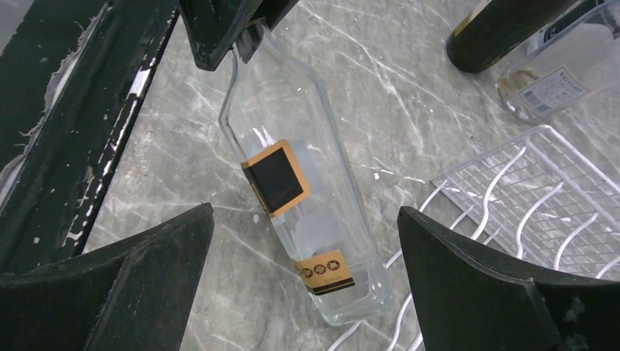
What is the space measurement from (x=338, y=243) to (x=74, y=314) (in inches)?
6.81

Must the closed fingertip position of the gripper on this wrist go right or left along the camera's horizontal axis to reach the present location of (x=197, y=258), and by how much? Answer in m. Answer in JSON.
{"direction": "left", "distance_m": 0.044}

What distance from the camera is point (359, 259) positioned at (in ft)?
0.776

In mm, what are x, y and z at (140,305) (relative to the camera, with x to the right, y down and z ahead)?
(-51, 38, 91)

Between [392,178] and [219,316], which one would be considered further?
[392,178]

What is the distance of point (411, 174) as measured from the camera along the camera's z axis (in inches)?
14.73

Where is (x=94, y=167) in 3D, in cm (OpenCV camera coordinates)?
(-19.8, -0.6, 28.1)

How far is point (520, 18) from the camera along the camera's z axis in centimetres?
35.9

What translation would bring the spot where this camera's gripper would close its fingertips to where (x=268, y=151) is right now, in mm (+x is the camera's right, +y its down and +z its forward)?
(-23, -32, 43)

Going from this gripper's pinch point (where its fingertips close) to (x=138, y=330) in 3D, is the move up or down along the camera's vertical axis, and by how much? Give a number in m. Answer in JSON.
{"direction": "down", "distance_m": 0.026}

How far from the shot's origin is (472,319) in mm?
76

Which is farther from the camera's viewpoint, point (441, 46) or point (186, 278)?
point (441, 46)

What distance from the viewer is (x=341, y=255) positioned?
0.228m

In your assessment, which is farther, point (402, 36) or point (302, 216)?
point (402, 36)

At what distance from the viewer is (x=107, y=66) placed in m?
0.309

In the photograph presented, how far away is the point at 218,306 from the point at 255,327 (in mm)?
38

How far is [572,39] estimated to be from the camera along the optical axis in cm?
38.4

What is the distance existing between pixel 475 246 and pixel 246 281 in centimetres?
23.8

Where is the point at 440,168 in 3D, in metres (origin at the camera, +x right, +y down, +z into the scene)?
(0.153, -0.007, 0.389)

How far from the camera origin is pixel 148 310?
0.095 metres

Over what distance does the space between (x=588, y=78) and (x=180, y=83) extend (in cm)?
46.2

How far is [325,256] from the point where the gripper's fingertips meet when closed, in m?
0.087

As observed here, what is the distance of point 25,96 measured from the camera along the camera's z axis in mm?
278

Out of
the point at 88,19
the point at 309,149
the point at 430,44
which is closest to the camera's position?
the point at 309,149

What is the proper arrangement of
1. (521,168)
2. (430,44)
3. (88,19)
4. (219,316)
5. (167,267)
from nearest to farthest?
(167,267) < (219,316) < (88,19) < (521,168) < (430,44)

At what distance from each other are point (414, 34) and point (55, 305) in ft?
1.581

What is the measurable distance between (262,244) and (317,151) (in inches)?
5.57
